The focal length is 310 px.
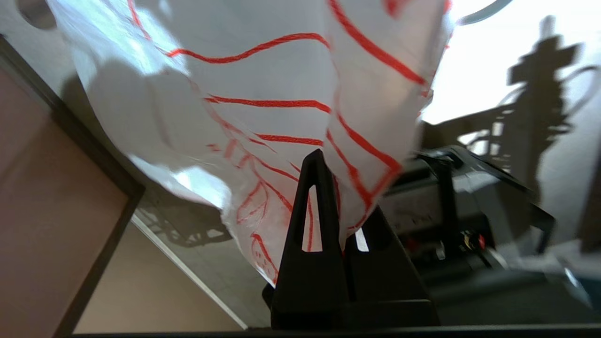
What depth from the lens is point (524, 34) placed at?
572 millimetres

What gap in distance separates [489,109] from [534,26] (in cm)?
16.7

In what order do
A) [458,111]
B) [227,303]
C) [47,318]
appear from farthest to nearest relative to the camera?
[227,303]
[458,111]
[47,318]

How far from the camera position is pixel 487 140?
2.291 ft

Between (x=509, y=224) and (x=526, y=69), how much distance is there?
1.103ft

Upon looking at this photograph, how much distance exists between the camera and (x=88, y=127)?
0.60 meters

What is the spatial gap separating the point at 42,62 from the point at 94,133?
0.468 feet

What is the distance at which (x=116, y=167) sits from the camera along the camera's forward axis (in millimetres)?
640

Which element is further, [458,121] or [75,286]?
[458,121]

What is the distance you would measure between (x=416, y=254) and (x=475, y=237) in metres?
0.10

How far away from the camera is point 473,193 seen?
0.46 metres

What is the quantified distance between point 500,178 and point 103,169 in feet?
2.35

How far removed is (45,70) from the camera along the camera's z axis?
53.8 cm

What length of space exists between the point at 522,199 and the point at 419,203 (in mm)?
172

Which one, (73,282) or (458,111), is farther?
(458,111)

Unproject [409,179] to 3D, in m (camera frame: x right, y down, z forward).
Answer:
(0.165, 0.007, 0.458)

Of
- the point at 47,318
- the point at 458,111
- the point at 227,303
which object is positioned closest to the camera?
the point at 47,318

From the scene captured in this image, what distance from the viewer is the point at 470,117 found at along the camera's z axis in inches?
26.34

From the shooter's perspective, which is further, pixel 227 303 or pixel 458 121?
pixel 227 303

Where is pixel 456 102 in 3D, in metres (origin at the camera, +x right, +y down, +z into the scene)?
(0.341, -0.158, 0.656)

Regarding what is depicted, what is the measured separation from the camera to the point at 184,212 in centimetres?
73.8

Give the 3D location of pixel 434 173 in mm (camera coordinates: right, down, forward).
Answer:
(197, -2, 445)

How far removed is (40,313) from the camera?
42.8cm
